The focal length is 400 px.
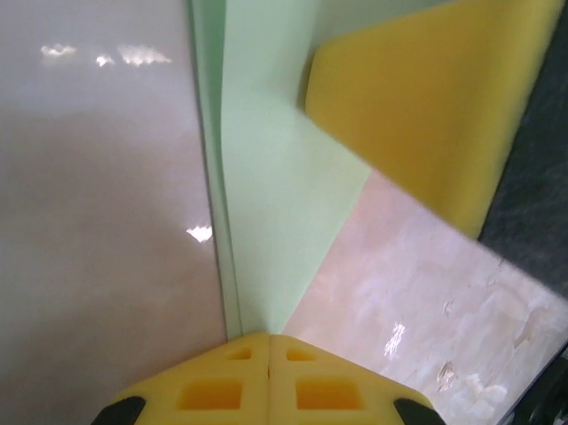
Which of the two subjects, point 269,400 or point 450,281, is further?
point 450,281

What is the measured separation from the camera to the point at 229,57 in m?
0.067

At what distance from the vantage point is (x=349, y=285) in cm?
11.2

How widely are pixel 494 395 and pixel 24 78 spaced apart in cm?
29.4

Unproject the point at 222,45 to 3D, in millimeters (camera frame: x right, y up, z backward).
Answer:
(-10, 28, -66)

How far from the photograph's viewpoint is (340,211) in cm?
9.9

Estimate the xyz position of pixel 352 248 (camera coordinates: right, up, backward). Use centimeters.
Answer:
(1.8, -1.0, -10.8)

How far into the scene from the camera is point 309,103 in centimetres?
8.0

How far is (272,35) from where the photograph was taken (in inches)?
2.81

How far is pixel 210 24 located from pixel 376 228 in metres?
0.070

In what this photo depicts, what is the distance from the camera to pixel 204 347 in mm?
84

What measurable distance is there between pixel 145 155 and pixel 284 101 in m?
0.029

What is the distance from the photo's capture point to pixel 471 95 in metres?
0.053

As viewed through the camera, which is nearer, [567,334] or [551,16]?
[551,16]

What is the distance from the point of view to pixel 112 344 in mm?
70

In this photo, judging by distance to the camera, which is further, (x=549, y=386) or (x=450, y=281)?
(x=549, y=386)

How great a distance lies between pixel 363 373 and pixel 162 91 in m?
0.060

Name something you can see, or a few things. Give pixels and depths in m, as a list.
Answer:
- sheet [273, 195]: 0.083 m
